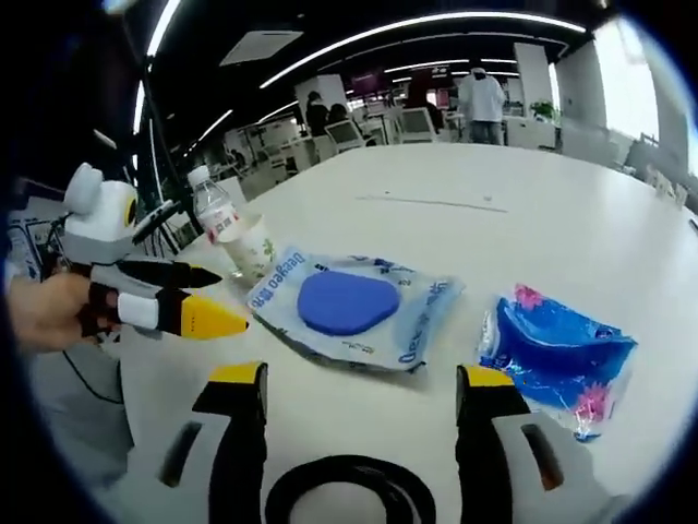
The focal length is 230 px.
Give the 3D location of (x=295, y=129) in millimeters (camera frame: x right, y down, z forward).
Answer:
(-1615, -3406, 4849)

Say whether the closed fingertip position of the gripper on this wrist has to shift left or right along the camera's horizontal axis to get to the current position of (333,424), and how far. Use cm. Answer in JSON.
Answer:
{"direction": "left", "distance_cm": 3.0}

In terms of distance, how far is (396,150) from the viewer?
32.27 inches

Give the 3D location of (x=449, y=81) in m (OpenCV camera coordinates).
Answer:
(1.200, -2.453, 2.141)

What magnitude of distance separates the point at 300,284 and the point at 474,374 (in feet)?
0.698

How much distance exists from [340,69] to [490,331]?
6.363 meters

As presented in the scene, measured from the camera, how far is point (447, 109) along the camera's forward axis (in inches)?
95.69

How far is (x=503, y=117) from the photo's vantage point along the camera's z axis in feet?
6.186

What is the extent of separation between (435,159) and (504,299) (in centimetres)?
57.8

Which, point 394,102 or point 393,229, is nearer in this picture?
point 393,229

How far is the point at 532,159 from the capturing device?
1.615ft

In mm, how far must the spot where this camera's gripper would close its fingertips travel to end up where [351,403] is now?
51

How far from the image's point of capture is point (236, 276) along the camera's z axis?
0.326 m

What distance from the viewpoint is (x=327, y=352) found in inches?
6.80

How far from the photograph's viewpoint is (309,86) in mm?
4307

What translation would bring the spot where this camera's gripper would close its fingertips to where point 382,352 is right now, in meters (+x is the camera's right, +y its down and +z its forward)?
(0.006, 0.009, 0.034)

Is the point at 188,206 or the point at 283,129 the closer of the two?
the point at 188,206

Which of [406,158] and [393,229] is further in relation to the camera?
[406,158]

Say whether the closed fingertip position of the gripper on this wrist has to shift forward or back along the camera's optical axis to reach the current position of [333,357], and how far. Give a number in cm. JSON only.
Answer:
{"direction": "forward", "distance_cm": 3.8}

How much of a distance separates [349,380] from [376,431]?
4.8 centimetres

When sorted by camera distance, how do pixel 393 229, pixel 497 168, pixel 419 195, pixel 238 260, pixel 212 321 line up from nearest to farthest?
pixel 212 321 < pixel 238 260 < pixel 393 229 < pixel 419 195 < pixel 497 168

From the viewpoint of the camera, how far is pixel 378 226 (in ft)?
1.115

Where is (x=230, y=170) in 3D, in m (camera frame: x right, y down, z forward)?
(-3.291, -2.420, 4.831)

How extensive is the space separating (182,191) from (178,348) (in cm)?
57.9

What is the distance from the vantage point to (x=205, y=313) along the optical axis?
121 mm

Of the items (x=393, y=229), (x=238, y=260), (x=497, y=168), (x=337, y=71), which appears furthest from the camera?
(x=337, y=71)

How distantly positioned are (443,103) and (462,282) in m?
3.286
